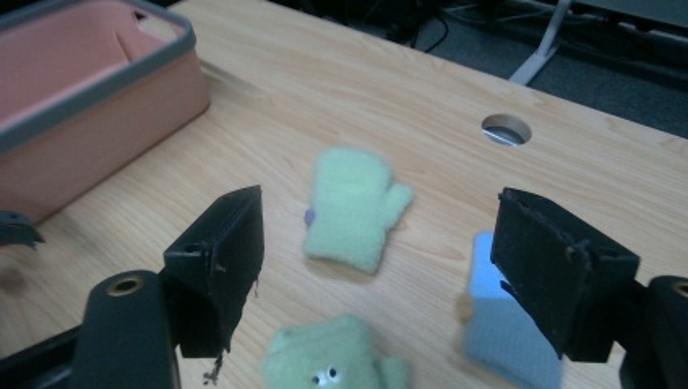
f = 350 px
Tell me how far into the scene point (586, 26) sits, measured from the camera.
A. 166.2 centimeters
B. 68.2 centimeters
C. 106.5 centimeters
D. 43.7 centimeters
A
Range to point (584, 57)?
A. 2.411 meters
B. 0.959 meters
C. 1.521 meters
C
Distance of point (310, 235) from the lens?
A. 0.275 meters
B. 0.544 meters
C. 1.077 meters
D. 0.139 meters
A
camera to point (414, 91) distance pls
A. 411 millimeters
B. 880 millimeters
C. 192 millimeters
A
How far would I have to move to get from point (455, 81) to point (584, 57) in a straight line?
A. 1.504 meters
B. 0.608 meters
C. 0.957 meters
A
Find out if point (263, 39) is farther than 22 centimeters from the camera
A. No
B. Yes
B
